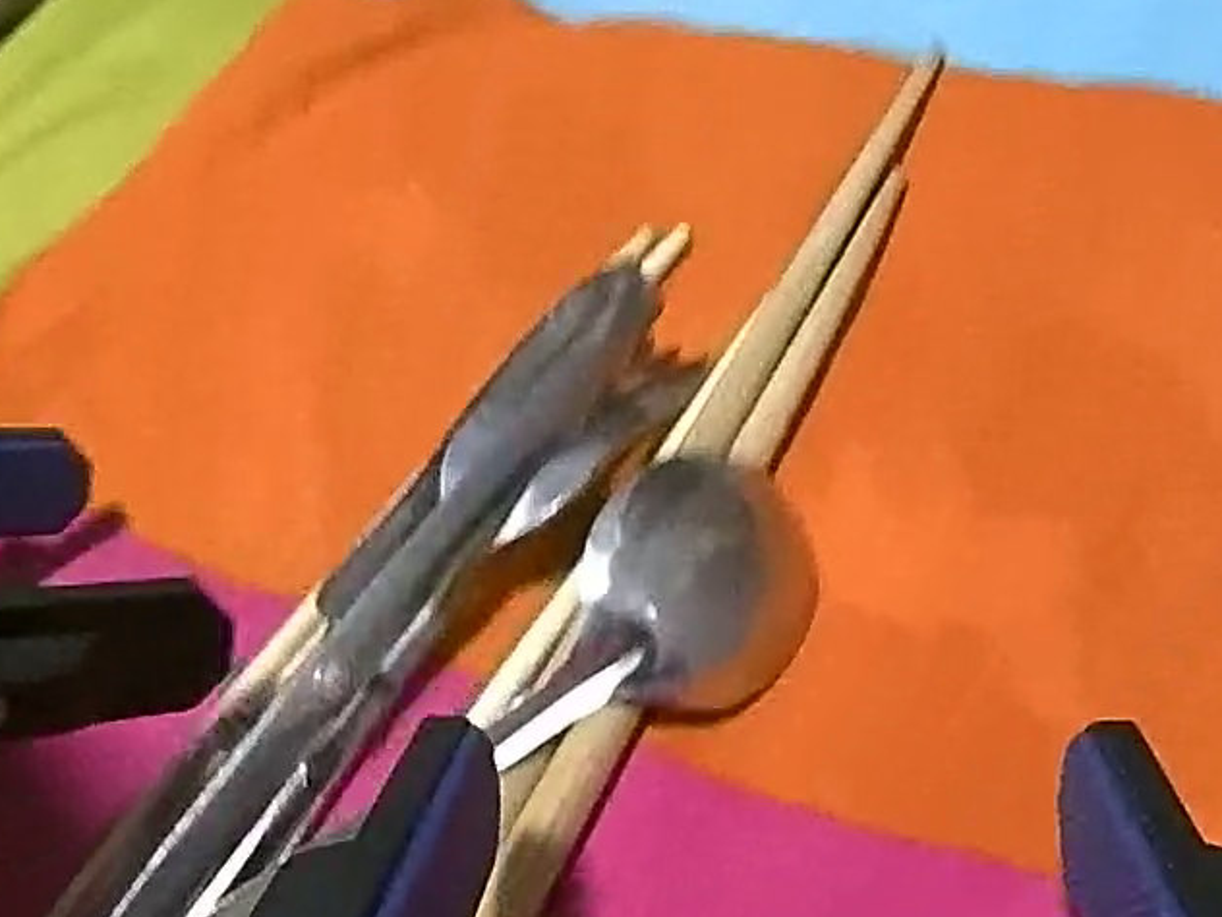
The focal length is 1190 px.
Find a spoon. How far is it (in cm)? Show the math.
Location: (695, 575)
Edges: (575, 595), (766, 685)
Span in the image = √((766 − 575)² + (685 − 595)²) = 211 px
True span ≈ 2.8 cm
Depth = focal length × true span / span in the image = 1190 × 2.8 / 211 = 15.8 cm
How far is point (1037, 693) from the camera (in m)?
0.155
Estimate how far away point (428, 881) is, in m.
0.090
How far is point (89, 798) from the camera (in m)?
0.150
